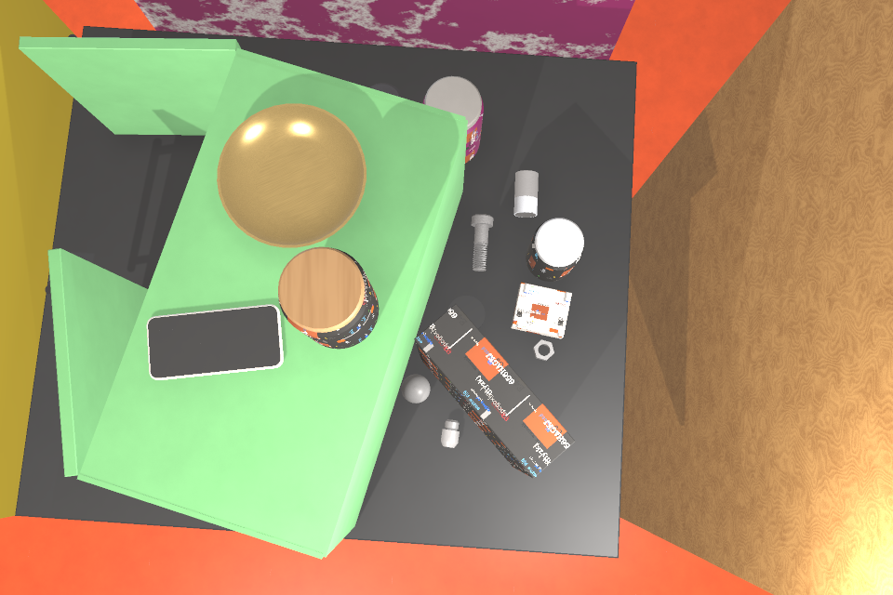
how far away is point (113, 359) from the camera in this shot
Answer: 1058 millimeters
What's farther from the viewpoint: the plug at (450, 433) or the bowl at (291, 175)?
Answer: The plug
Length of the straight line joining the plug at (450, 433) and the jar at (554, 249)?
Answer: 287 millimeters
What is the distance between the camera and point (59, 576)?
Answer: 2081 millimeters
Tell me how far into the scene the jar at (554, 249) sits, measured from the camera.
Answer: 1126 millimeters
